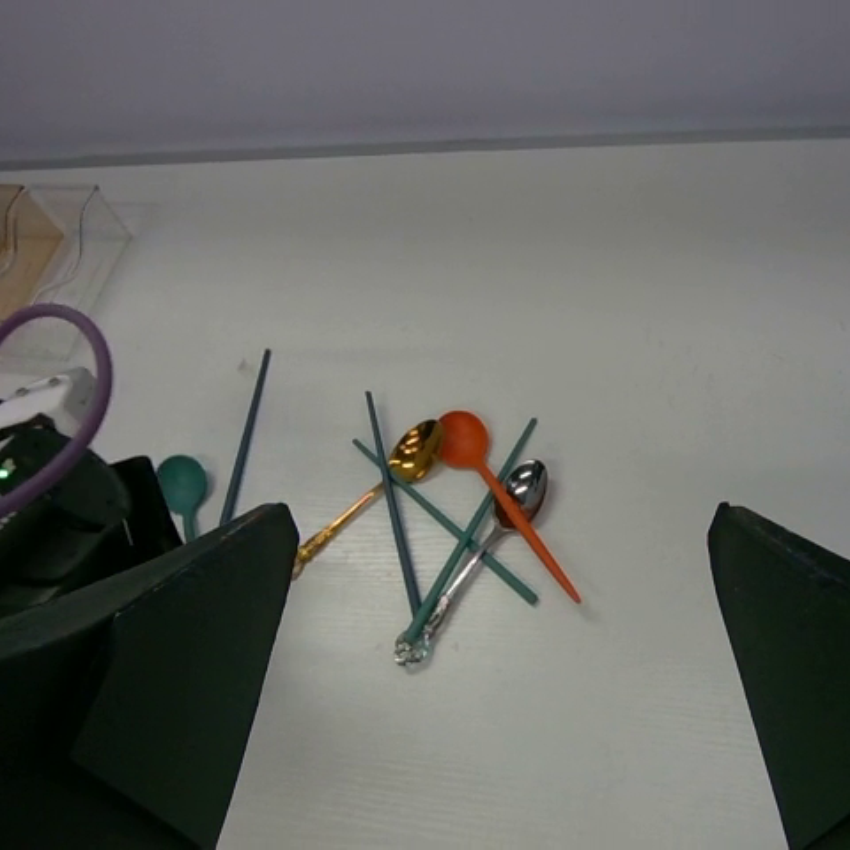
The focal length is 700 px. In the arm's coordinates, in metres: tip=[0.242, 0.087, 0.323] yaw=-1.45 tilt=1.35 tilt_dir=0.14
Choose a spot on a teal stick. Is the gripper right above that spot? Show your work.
Teal stick: pixel (409, 491)
Spot straight below the gripper: (569, 703)
Gap right in the picture ≈ -0.109 m
Gap up in the picture ≈ 0.147 m
Picture right, in the arm's axes = (cos(yaw), sin(yaw)) = (cos(-1.45), sin(-1.45)) = (0.121, -0.993)
Picture up, in the arm's axes = (-sin(yaw), cos(yaw)) = (0.993, 0.121)
Move = gap right * picture right + gap up * picture up = -0.109 * (0.121, -0.993) + 0.147 * (0.993, 0.121) = (0.133, 0.126) m
Target = tip + move = (0.242, 0.087) + (0.133, 0.126) = (0.375, 0.213) m
Distance to move = sqrt(0.133^2 + 0.126^2) = 0.183 m
Lined up (within 0.02 m)? 0.183 >= 0.02, so no
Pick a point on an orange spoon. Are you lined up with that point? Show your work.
Orange spoon: pixel (464, 443)
Spot straight below the gripper: (569, 703)
Gap right in the picture ≈ -0.068 m
Gap up in the picture ≈ 0.179 m
Picture right, in the arm's axes = (cos(yaw), sin(yaw)) = (cos(-1.45), sin(-1.45)) = (0.121, -0.993)
Picture up, in the arm's axes = (-sin(yaw), cos(yaw)) = (0.993, 0.121)
Move = gap right * picture right + gap up * picture up = -0.068 * (0.121, -0.993) + 0.179 * (0.993, 0.121) = (0.170, 0.089) m
Target = tip + move = (0.242, 0.087) + (0.170, 0.089) = (0.412, 0.176) m
Distance to move = sqrt(0.170^2 + 0.089^2) = 0.192 m
Lined up (within 0.02 m)? 0.192 >= 0.02, so no
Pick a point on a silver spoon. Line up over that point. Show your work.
Silver spoon: pixel (528, 482)
Spot straight below the gripper: (569, 703)
Gap right in the picture ≈ -0.020 m
Gap up in the picture ≈ 0.140 m
Picture right, in the arm's axes = (cos(yaw), sin(yaw)) = (cos(-1.45), sin(-1.45)) = (0.121, -0.993)
Picture up, in the arm's axes = (-sin(yaw), cos(yaw)) = (0.993, 0.121)
Move = gap right * picture right + gap up * picture up = -0.020 * (0.121, -0.993) + 0.140 * (0.993, 0.121) = (0.137, 0.037) m
Target = tip + move = (0.242, 0.087) + (0.137, 0.037) = (0.379, 0.124) m
Distance to move = sqrt(0.137^2 + 0.037^2) = 0.142 m
Already lined up (within 0.02 m)? 0.142 >= 0.02, so no
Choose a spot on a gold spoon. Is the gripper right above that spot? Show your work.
Gold spoon: pixel (415, 455)
Spot straight below the gripper: (569, 703)
Gap right in the picture ≈ -0.102 m
Gap up in the picture ≈ 0.169 m
Picture right, in the arm's axes = (cos(yaw), sin(yaw)) = (cos(-1.45), sin(-1.45)) = (0.121, -0.993)
Picture up, in the arm's axes = (-sin(yaw), cos(yaw)) = (0.993, 0.121)
Move = gap right * picture right + gap up * picture up = -0.102 * (0.121, -0.993) + 0.169 * (0.993, 0.121) = (0.155, 0.122) m
Target = tip + move = (0.242, 0.087) + (0.155, 0.122) = (0.397, 0.209) m
Distance to move = sqrt(0.155^2 + 0.122^2) = 0.197 m
Lined up (within 0.02 m)? 0.197 >= 0.02, so no
